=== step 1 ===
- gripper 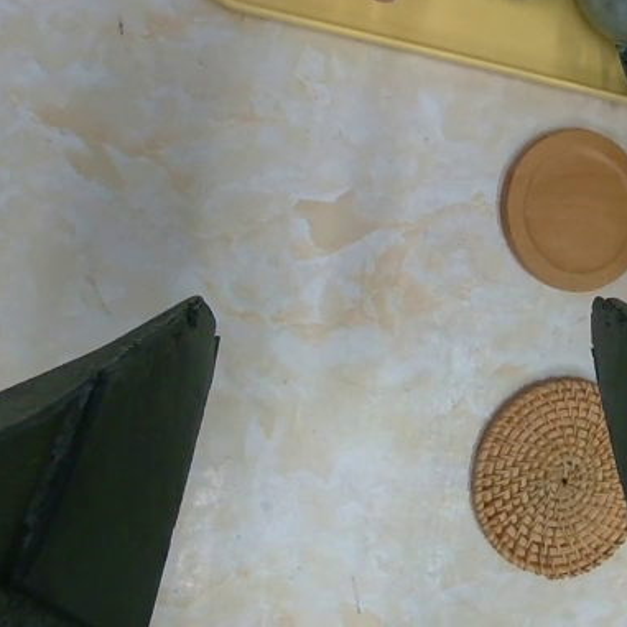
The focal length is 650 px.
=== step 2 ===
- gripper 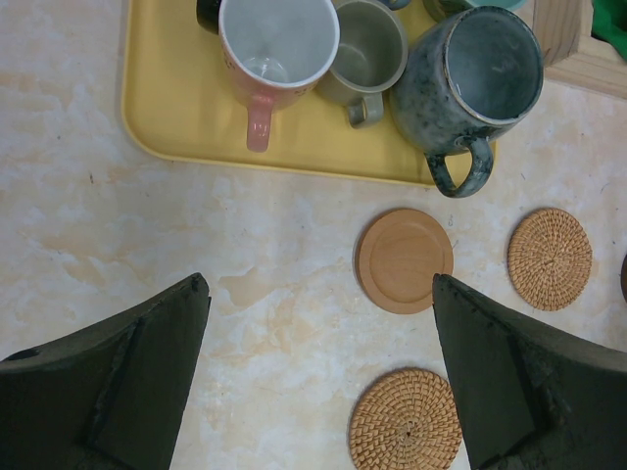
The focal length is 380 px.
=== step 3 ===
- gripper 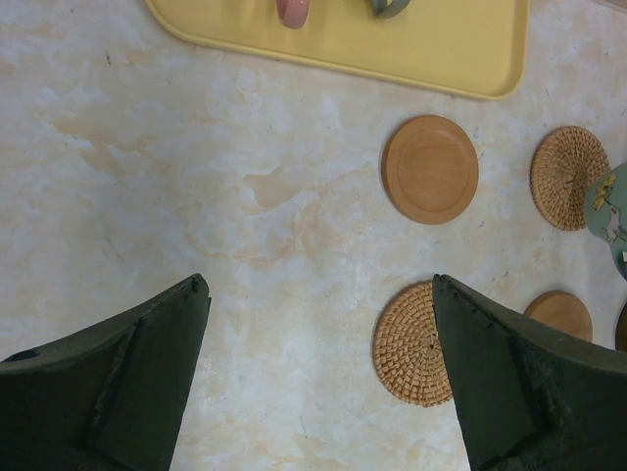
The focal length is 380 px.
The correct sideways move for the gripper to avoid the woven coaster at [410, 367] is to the left.
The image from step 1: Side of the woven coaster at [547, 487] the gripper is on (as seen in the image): left
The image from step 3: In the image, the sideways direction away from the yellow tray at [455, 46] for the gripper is left.
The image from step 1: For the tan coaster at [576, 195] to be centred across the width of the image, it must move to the left.
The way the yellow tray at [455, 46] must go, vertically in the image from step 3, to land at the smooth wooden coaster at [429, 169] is down.
